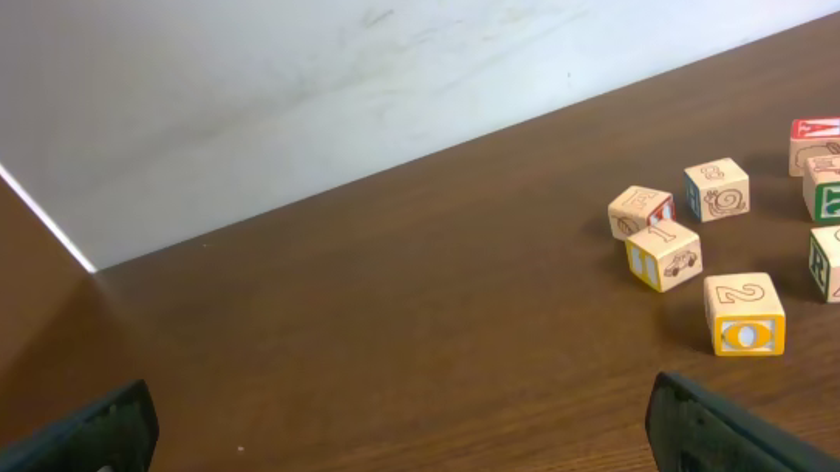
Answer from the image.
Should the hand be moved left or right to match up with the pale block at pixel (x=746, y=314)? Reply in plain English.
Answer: Horizontally, the pale block at pixel (x=746, y=314) is offset from the gripper to the right.
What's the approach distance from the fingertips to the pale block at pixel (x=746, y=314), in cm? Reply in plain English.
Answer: Along where the gripper points, the separation between its tips and the pale block at pixel (x=746, y=314) is 12.7 centimetres.
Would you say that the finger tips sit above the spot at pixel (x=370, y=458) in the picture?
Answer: Yes.
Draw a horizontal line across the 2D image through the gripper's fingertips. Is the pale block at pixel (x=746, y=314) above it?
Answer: Yes.
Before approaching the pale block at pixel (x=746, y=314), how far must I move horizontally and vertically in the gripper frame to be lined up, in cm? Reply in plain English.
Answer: The in-plane displacement from the gripper axis to the pale block at pixel (x=746, y=314) amounts to 16.6 centimetres to the right and 7.3 centimetres down.
